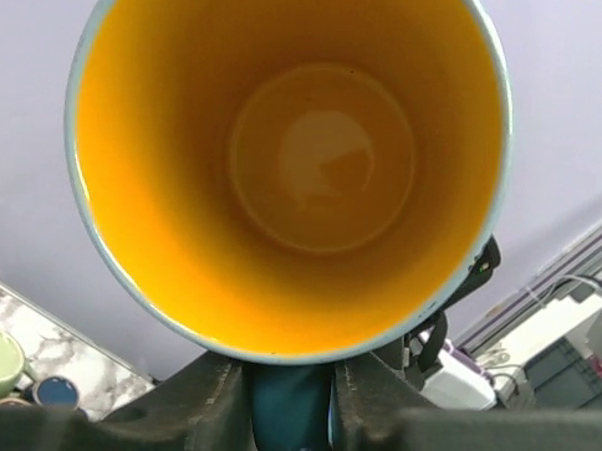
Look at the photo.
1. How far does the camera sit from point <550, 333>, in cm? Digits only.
253.4
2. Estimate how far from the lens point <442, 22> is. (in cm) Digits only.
9.8
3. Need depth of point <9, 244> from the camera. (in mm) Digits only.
705
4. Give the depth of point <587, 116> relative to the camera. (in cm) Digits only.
67.2
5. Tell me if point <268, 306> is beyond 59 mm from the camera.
yes
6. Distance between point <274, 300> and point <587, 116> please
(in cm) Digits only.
70.0
